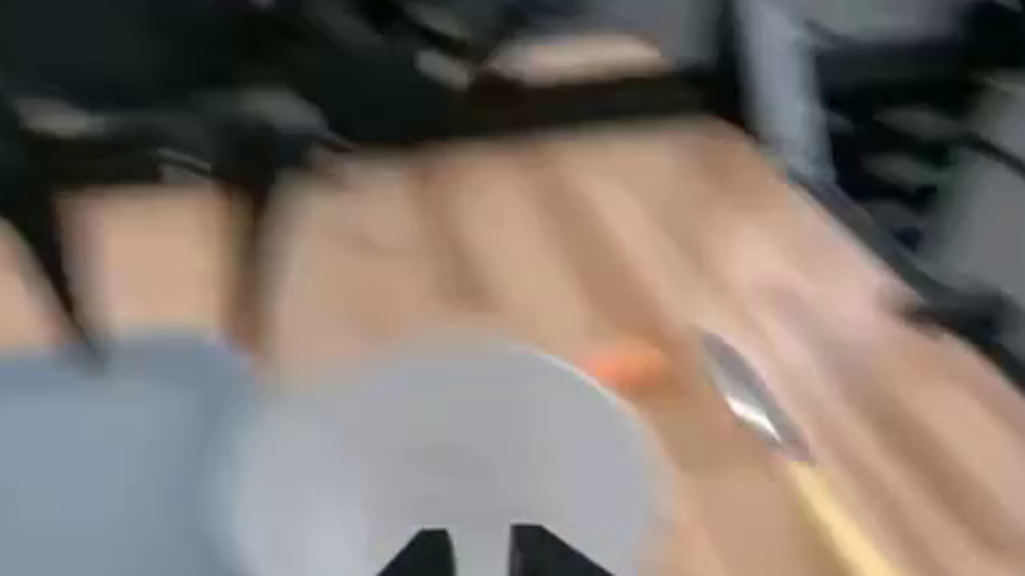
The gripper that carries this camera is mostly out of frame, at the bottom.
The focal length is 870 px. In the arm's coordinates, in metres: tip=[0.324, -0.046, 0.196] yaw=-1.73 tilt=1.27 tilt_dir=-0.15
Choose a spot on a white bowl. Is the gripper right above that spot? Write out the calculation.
White bowl: pixel (465, 438)
Where the gripper would land: below the image
Gap right in the image ~ 0.005 m
Gap up in the image ~ 0.214 m
Image right, in the arm's axes = (cos(yaw), sin(yaw)) = (cos(-1.73), sin(-1.73)) = (-0.159, -0.987)
Image up, in the arm's axes = (-sin(yaw), cos(yaw)) = (0.987, -0.159)
Move = gap right * image right + gap up * image up = 0.005 * (-0.159, -0.987) + 0.214 * (0.987, -0.159) = (0.210, -0.039) m
Goal = tip + move = (0.324, -0.046) + (0.210, -0.039) = (0.534, -0.085) m
Length of the move = sqrt(0.210**2 + (-0.039)**2) = 0.214 m
Lined up (within 0.02 m)? 0.214 >= 0.02, so no
